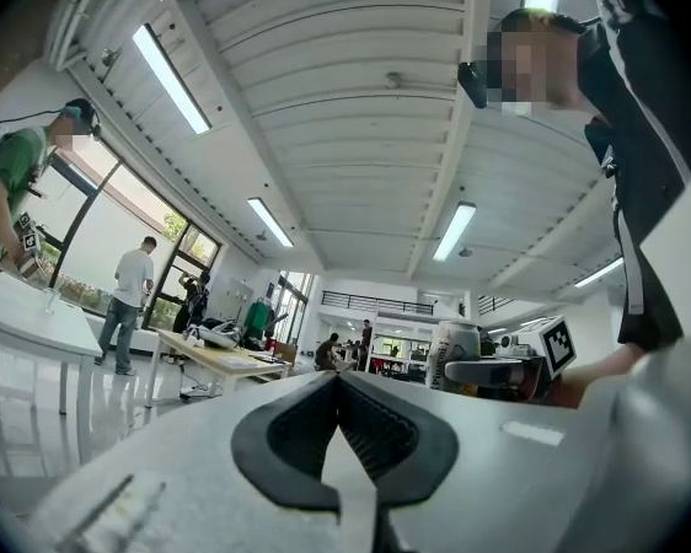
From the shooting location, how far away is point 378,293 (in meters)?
4.826

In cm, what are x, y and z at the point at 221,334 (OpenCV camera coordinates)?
(-108.7, 51.9, 139.6)

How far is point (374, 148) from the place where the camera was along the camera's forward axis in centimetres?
161.8

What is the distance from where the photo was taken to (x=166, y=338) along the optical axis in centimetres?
110.7

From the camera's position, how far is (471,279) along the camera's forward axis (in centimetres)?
362.4

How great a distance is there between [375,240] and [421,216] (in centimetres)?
91.6

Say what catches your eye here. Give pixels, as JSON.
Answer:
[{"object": "can", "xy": [454, 352]}]

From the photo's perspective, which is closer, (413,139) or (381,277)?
(413,139)

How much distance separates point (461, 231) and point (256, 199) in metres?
2.485

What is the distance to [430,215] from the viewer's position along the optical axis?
2.111m

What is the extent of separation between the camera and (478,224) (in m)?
2.220

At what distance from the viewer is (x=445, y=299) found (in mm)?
4720

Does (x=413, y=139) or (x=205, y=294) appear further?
(x=205, y=294)

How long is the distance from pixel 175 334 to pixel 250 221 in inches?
99.66

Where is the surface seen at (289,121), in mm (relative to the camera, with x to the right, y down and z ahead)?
(-517, -1510, 1432)

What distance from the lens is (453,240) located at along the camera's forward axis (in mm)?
2121

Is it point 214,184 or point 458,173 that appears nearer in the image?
point 458,173

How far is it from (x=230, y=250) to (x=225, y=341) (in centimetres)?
283.4
